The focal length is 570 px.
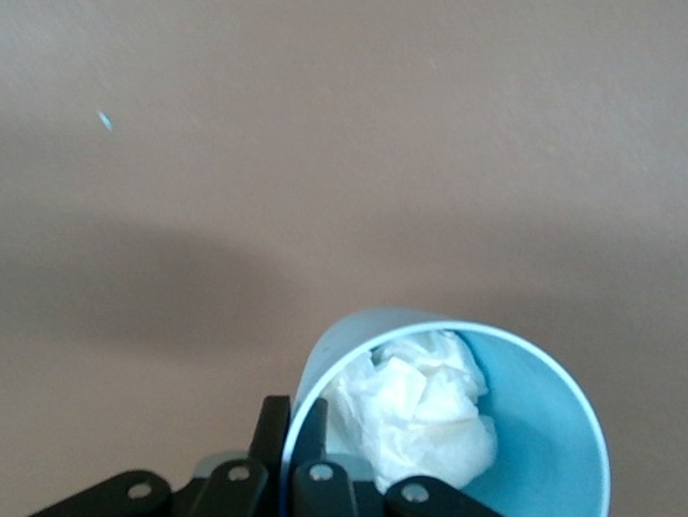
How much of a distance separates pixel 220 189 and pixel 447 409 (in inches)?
7.40

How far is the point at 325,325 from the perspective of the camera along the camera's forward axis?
33.6 cm

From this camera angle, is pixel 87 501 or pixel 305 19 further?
pixel 305 19

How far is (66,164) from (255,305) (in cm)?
13.1

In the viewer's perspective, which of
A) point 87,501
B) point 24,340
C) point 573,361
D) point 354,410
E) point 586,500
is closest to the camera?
point 87,501

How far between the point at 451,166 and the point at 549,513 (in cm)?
20.4

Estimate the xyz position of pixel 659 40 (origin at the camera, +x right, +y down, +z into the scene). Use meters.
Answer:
(0.175, -0.122, 0.313)

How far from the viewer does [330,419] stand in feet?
0.627

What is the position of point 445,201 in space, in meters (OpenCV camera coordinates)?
(0.058, -0.033, 0.325)

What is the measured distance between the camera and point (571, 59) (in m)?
0.312

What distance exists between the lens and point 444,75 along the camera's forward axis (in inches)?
12.19

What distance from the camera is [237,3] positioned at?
0.294 metres

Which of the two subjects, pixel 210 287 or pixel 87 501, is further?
pixel 210 287

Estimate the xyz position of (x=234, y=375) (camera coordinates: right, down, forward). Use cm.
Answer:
(-6.5, 6.9, 33.9)

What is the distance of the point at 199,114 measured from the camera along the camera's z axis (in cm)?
30.6

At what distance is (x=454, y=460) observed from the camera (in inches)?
7.13

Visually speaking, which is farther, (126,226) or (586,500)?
(126,226)

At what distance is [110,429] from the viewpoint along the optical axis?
13.45 inches

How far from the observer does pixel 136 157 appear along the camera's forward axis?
0.308 m

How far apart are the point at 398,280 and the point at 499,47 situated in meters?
0.141

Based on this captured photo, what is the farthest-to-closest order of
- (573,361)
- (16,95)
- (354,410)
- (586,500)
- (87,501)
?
(573,361) > (16,95) > (354,410) > (586,500) > (87,501)

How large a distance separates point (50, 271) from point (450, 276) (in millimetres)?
230

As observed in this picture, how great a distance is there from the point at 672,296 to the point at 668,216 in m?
0.050
